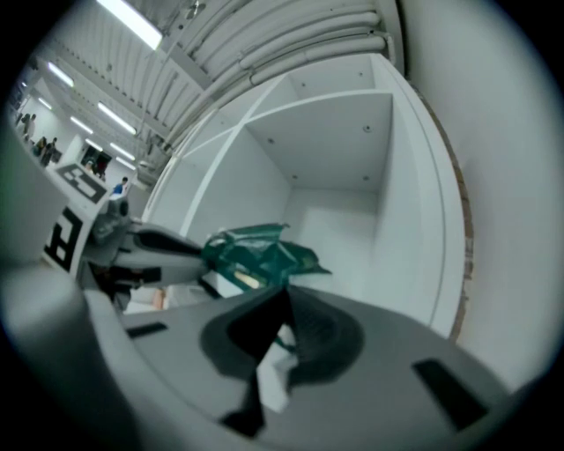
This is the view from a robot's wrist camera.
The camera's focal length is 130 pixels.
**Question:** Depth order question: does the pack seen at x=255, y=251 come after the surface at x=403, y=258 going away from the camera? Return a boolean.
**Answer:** True

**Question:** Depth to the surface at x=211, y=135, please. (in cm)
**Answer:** Approx. 52.1 cm.

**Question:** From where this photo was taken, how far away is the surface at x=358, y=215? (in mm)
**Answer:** Approx. 302 mm.

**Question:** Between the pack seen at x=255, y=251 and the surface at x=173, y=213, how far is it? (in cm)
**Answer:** Approx. 53.8 cm.

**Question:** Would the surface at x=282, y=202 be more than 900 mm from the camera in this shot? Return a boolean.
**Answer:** False

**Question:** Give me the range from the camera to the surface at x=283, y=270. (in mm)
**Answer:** Approx. 119 mm.

